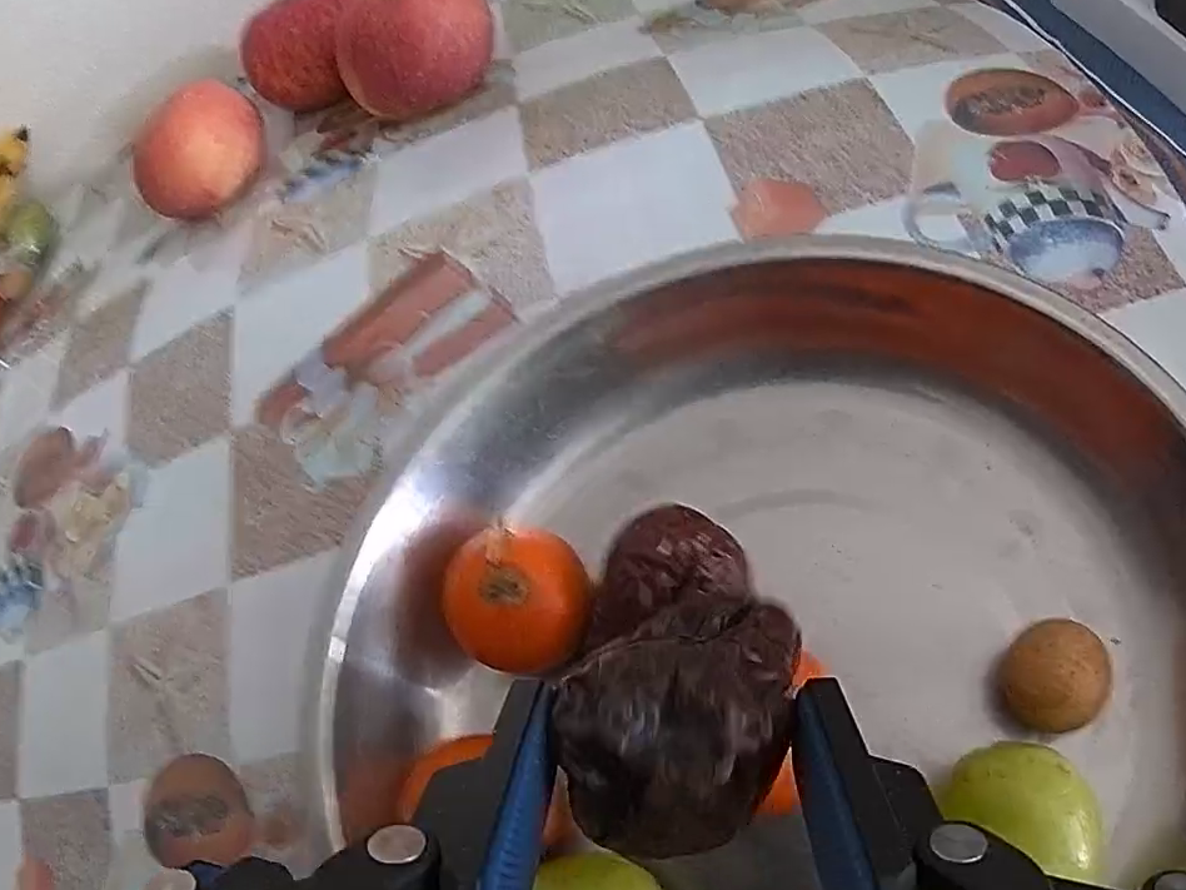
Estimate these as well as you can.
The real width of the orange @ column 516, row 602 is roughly 36 mm.
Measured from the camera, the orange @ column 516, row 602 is 169 mm away.
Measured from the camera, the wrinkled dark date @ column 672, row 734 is 102 mm away.
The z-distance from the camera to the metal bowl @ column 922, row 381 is 195 mm.
